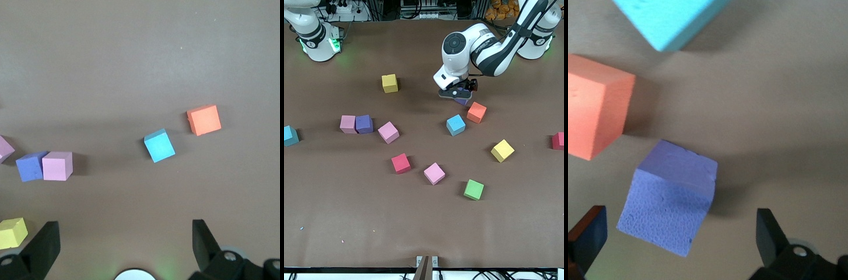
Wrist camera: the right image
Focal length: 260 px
left or right from the jaws to the purple block at (x=669, y=198)	left
fingertips to the blue block at (x=663, y=1)	13.4cm
end effector line-up move for the orange block at (x=571, y=105)	left: 7.6cm; up: 7.4cm
the purple block at (x=669, y=198) vertical alignment error from the gripper's centerline, hand camera	up: 0.7cm
